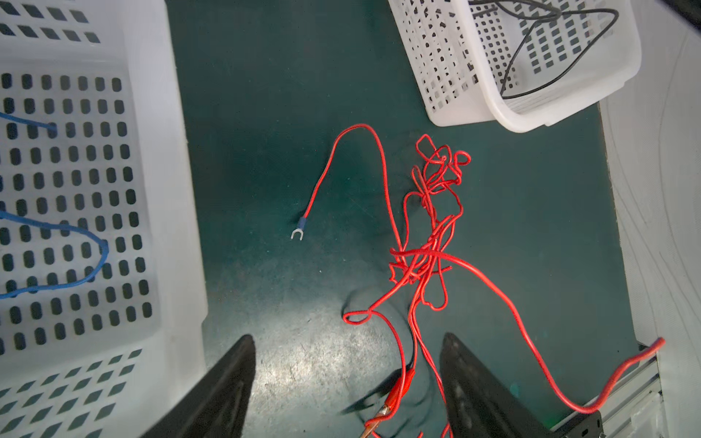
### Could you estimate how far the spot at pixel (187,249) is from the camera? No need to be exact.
11 centimetres

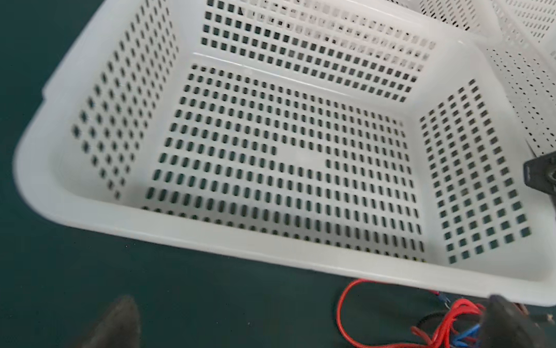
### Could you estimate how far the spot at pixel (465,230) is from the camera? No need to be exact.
31 centimetres

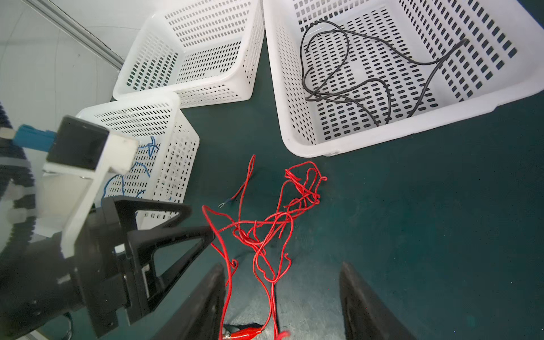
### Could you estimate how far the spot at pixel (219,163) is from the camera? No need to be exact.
40 centimetres

